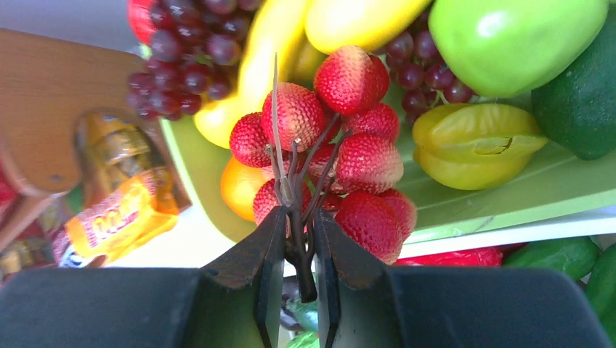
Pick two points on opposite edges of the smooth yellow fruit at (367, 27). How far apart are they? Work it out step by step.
Real size ≈ 6.4 cm
Opposite edges: (306, 27), (406, 27)
Size in the image = 406 − 306 = 100 px
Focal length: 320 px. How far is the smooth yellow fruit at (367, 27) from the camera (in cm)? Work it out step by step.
Distance = focal length × real size / size in the image = 320 × 6.4 / 100 = 20.5 cm
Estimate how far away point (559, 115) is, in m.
0.186
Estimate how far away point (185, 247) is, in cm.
40.9
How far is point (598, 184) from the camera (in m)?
0.172
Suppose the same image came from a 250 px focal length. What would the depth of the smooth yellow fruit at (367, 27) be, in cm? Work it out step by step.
Distance = focal length × real size / size in the image = 250 × 6.4 / 100 = 16.0 cm
